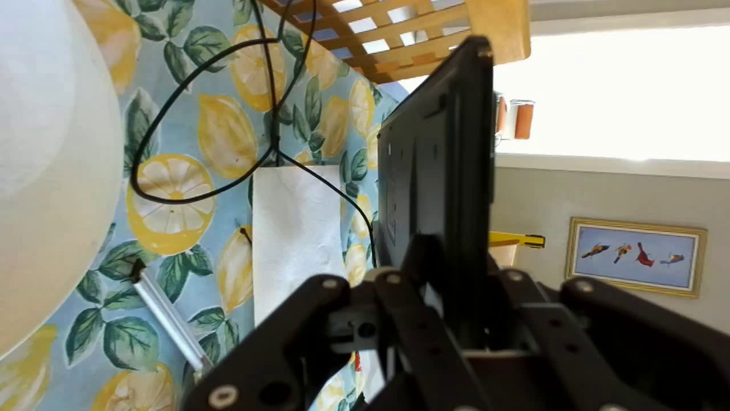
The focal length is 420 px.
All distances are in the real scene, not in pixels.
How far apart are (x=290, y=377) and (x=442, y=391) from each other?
0.033m

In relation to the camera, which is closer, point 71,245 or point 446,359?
point 446,359

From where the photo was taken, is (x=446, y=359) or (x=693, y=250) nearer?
(x=446, y=359)

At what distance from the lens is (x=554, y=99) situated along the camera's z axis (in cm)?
425.5

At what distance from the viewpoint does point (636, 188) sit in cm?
245.9

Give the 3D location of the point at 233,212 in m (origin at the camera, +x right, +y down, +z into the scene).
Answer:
(-0.117, 0.003, 0.363)

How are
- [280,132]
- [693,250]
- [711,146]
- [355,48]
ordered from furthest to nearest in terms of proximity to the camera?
1. [711,146]
2. [693,250]
3. [355,48]
4. [280,132]

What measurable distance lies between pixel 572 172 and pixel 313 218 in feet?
8.216

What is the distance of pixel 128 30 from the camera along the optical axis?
0.847ft

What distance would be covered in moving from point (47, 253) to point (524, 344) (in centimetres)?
23.0

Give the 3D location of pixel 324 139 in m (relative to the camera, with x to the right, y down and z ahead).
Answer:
(-0.051, -0.081, 0.491)

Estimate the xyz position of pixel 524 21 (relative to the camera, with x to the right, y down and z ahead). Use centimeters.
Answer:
(23.6, -28.3, 63.2)

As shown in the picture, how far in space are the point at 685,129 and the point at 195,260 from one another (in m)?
4.278

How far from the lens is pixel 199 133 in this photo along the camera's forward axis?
0.318 meters

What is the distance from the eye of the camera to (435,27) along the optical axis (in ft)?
2.046

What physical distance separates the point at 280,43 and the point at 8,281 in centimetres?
28.8

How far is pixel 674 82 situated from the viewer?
3.503m

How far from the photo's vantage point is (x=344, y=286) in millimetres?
122

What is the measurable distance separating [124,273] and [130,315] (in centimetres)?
3.0

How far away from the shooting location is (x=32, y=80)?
0.674 feet

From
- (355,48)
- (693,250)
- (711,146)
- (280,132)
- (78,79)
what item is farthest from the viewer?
(711,146)

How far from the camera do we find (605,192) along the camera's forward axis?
99.24 inches

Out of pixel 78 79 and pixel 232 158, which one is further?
pixel 232 158
